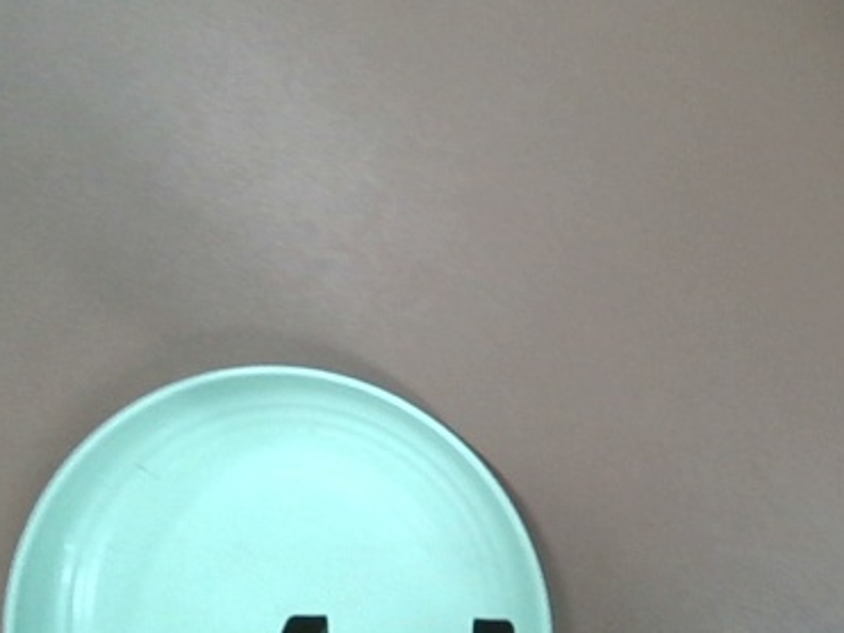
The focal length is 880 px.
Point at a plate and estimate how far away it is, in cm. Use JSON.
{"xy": [251, 497], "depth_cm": 33.6}
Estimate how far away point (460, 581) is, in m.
0.331
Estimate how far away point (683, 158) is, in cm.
33.6
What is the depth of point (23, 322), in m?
0.347
